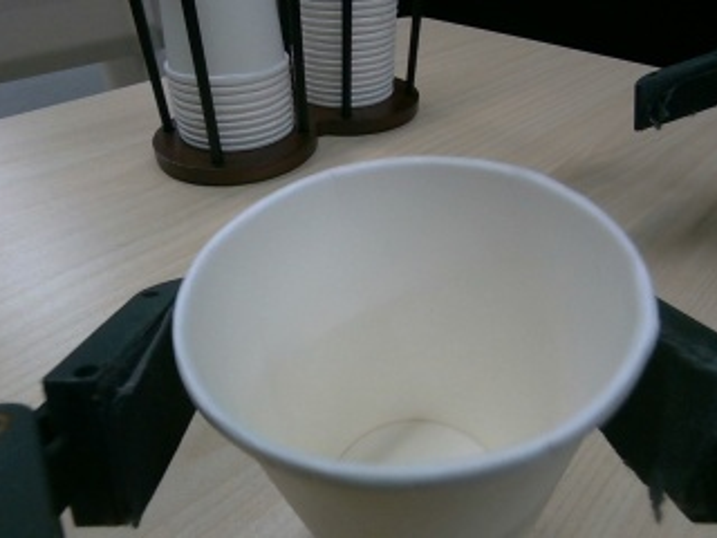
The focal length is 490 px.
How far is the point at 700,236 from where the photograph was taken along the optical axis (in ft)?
0.842

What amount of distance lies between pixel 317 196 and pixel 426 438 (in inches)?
3.07

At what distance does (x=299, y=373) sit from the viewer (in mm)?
103

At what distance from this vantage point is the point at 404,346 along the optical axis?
117mm

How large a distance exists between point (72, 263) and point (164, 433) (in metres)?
0.188

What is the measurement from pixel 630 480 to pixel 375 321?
107 millimetres

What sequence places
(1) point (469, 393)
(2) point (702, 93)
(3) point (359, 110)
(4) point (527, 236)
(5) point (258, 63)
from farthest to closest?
(3) point (359, 110) > (5) point (258, 63) > (2) point (702, 93) > (1) point (469, 393) > (4) point (527, 236)

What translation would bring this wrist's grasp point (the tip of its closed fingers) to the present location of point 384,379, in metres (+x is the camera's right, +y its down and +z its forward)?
(-0.001, 0.021, 0.013)

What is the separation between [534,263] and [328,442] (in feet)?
0.237

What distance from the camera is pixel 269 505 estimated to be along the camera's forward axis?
0.144 metres

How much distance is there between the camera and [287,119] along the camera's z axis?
30.8 cm

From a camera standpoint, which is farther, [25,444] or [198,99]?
[198,99]

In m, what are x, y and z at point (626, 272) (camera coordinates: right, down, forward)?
(0.037, 0.000, 0.067)

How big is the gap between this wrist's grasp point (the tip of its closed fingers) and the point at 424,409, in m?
0.038

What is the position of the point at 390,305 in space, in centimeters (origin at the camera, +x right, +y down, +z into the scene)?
(0.7, 0.8, 10.8)

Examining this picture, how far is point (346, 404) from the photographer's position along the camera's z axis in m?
0.125

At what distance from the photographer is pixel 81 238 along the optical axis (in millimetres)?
246

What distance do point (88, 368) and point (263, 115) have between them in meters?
0.249

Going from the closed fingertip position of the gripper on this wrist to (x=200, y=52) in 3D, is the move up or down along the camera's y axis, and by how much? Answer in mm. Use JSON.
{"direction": "up", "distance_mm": 117}

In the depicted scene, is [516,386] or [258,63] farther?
[258,63]

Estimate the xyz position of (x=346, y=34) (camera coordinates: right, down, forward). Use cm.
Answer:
(-0.8, -14.7, 30.3)

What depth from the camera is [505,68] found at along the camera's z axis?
46.4cm

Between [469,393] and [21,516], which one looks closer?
[21,516]

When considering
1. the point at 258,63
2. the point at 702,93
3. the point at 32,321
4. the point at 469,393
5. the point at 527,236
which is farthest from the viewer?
the point at 258,63

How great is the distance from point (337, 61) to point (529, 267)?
28.3 cm

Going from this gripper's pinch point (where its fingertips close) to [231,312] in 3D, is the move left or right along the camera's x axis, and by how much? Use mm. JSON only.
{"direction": "left", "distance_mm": 29}

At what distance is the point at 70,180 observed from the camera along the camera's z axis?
0.292 meters
